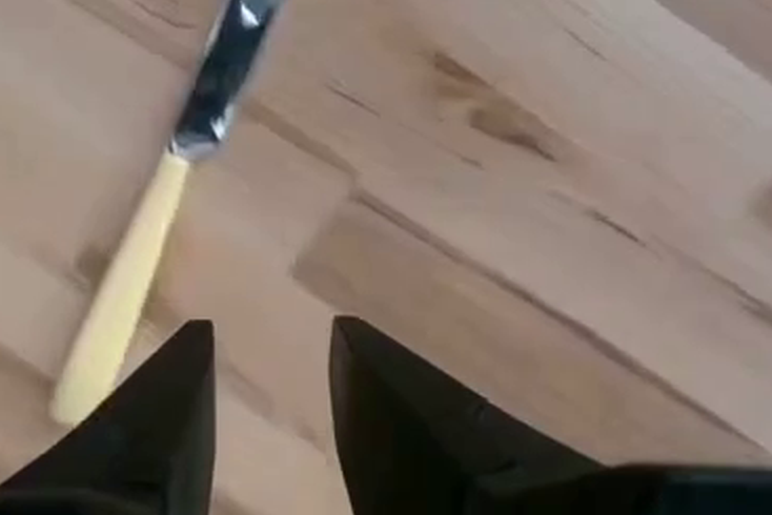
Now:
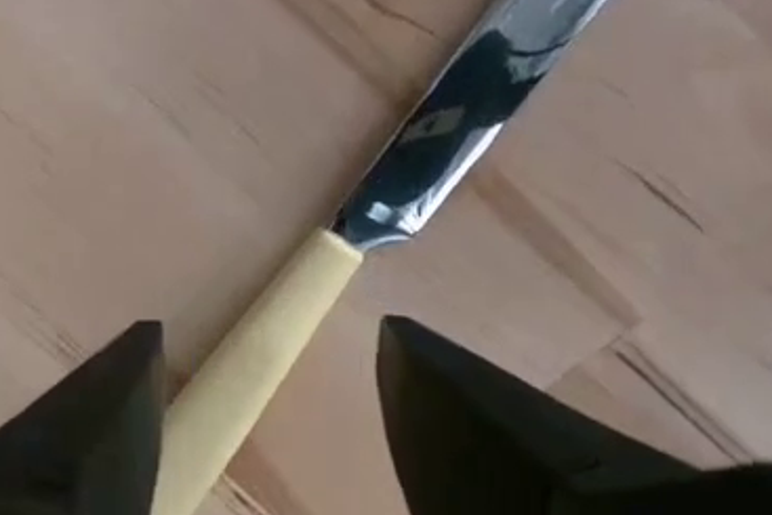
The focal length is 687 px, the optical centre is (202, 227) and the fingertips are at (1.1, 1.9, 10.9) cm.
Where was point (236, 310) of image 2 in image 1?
[127, 212]
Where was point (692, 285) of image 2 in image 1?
[382, 146]
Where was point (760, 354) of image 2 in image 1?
[435, 182]
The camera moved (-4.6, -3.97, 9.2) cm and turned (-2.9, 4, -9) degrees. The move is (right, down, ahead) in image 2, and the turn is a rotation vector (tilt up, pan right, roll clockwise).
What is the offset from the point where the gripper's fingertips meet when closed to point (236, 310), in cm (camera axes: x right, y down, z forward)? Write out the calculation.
Same point in image 1: (127, 212)
Lens distortion: small
Without the rotation = (127, 212) rotated by (2.9, -4, 9) degrees = (84, 161)
Shift in x = 84 - 236 = -152 px
Pixels from centre = 84 - 202 = -118 px
Depth = (focal length · move right - pixels from centre · move ahead) / shift = (687 · (-4.6) - (-118) · 9.2) / (-152) = (-3160.2 - (-1085.6)) / (-152) = -2074.6 / (-152) = 13.6 cm
Right of the camera = (x - centre x) · depth / focal length = (236 - 202) · 13.6 / 687 = 0.7 cm
Down from the camera = (y - centre y) · depth / focal length = (310 - 227) · 13.6 / 687 = 1.6 cm
From the fingertips = (right, down, depth) - fingertips = (0.7, 1.6, 13.6) - (1.1, 1.9, 10.9) = (-0.4, -0.3, 2.7) cm
If I closed now, would that point be between the fingertips? no
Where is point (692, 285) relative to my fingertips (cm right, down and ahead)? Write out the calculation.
Same point in image 1: (382, 146)
Lens distortion: small
Without the rotation = (382, 146) rotated by (2.9, -4, 9) degrees = (346, 137)
Shift in x = 346 - 692 = -346 px
Pixels from centre = 346 - 202 = 144 px
Depth = (focal length · move right - pixels from centre · move ahead) / shift = (687 · (-4.6) - 144 · 9.2) / (-346) = (-3160.2 - 1324.8) / (-346) = -4485 / (-346) = 13.0 cm
Right of the camera = (x - centre x) · depth / focal length = (692 - 202) · 13.0 / 687 = 9.3 cm
Down from the camera = (y - centre y) · depth / focal length = (285 - 227) · 13.0 / 687 = 1.1 cm
From the fingertips = (right, down, depth) - fingertips = (9.3, 1.1, 13.0) - (1.1, 1.9, 10.9) = (8.2, -0.8, 2.1) cm
If I closed now, would that point be between the fingertips? no
